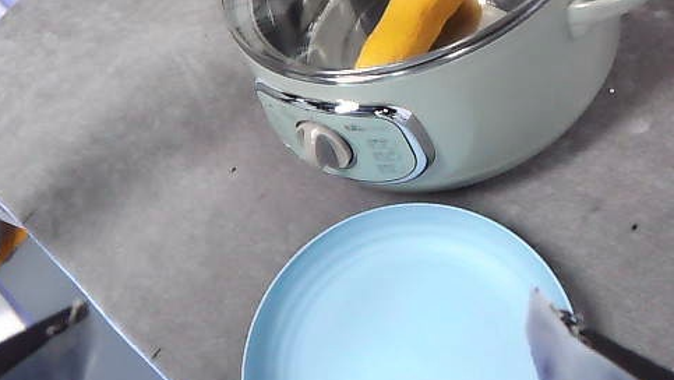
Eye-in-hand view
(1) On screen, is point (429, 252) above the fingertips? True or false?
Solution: True.
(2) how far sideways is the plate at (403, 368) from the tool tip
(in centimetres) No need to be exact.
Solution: Roughly 5 centimetres to the right.
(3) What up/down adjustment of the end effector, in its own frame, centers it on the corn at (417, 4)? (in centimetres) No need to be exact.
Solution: Move 4 centimetres up.
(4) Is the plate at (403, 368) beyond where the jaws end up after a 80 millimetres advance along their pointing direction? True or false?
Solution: True.
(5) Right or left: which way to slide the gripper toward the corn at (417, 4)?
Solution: Right, judging by the image.
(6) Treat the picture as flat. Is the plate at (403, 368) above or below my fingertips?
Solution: The plate at (403, 368) appears below the fingertips in the picture.
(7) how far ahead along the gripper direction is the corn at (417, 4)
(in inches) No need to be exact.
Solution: Close to 13 inches.
